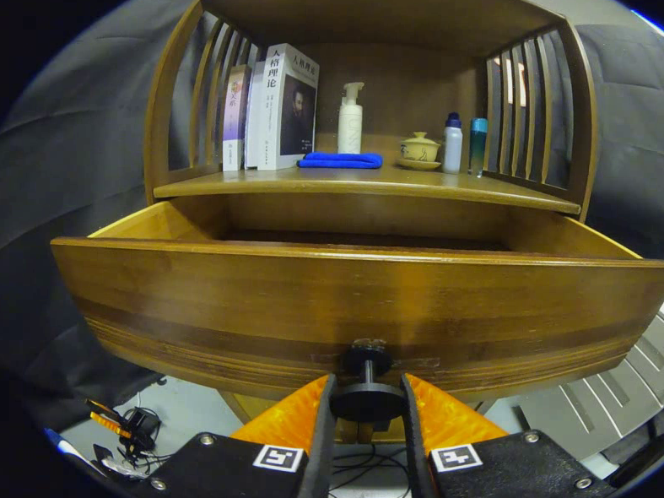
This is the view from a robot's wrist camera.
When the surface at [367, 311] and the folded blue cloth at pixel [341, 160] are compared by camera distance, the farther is the folded blue cloth at pixel [341, 160].
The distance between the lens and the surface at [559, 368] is 13.1 cm.
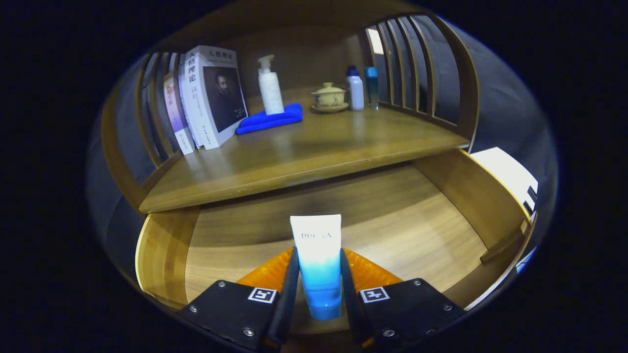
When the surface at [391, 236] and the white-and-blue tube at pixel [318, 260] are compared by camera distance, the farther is the surface at [391, 236].
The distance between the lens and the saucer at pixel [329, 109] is 30.3 cm.
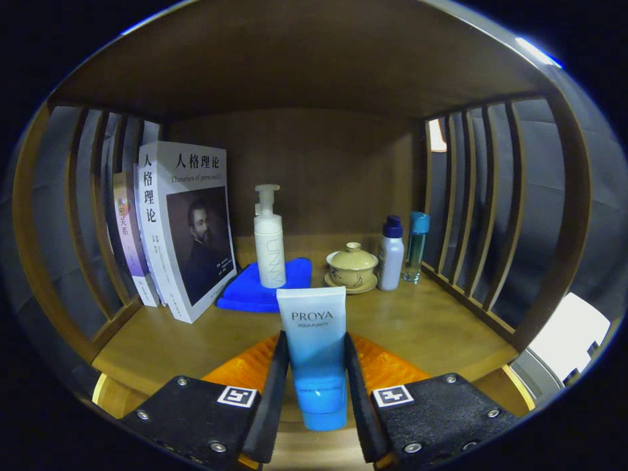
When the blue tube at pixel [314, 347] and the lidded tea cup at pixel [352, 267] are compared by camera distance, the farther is the lidded tea cup.
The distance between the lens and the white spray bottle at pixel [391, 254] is 31.4 cm.
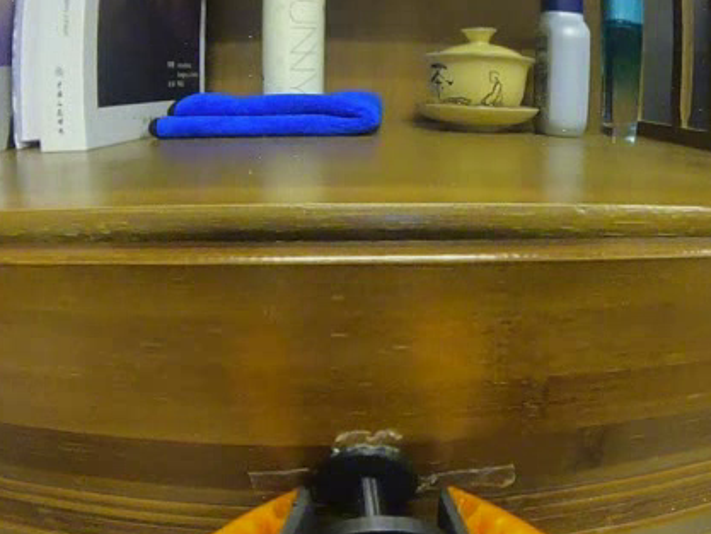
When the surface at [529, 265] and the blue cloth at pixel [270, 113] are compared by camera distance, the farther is the blue cloth at pixel [270, 113].
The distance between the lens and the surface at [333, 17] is 42.4 cm.
